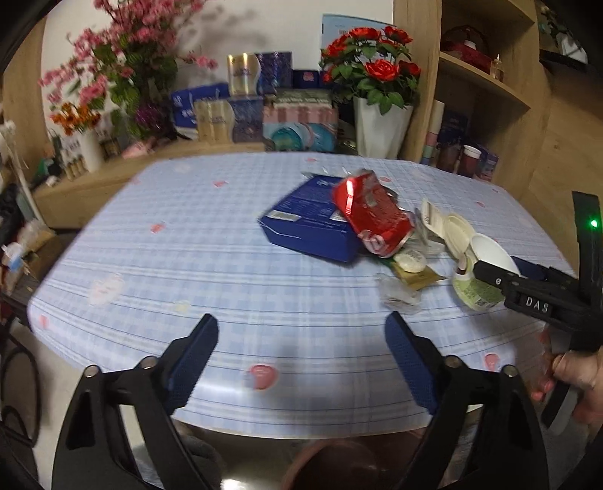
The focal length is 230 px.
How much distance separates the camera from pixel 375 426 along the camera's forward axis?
15.4 centimetres

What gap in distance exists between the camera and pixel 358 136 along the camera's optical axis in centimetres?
60.9

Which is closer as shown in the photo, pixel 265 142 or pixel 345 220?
pixel 345 220

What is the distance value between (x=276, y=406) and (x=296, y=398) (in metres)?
0.018

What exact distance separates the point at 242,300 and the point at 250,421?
12.8cm

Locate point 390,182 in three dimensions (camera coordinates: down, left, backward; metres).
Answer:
(-0.150, -0.200, -0.469)

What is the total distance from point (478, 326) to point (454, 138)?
0.874m

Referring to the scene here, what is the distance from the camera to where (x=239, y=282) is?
259 millimetres

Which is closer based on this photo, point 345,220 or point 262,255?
point 345,220

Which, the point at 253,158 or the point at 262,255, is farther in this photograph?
the point at 253,158

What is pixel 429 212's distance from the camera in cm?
31.5

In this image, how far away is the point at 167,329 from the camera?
0.675ft

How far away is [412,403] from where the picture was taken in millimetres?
160

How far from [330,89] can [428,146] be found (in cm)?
36.2

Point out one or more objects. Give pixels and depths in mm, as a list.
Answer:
- low wooden sideboard (113,176): 616 mm
- blue checked cloth (226,264): 278 mm

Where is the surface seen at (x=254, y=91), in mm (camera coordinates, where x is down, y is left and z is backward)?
(-531, 151, -632)

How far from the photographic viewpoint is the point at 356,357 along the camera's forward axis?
0.644 ft

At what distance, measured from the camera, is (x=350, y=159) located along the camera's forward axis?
1.823ft
